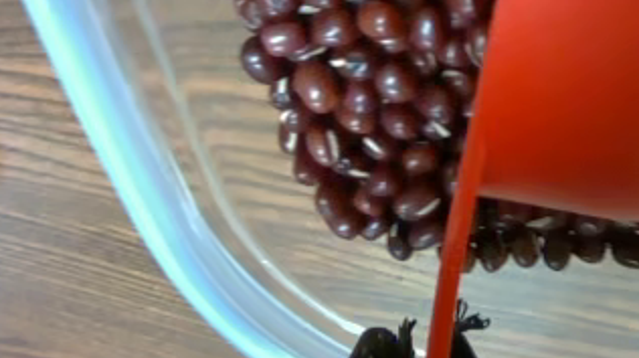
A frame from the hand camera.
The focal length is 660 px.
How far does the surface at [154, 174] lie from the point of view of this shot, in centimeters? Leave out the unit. 9.8
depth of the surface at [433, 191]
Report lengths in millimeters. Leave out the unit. 108
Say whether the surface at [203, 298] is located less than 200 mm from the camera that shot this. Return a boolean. true
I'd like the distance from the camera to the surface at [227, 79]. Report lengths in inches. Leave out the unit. 7.3
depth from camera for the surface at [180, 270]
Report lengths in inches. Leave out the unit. 4.1
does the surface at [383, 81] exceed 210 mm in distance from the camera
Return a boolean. false
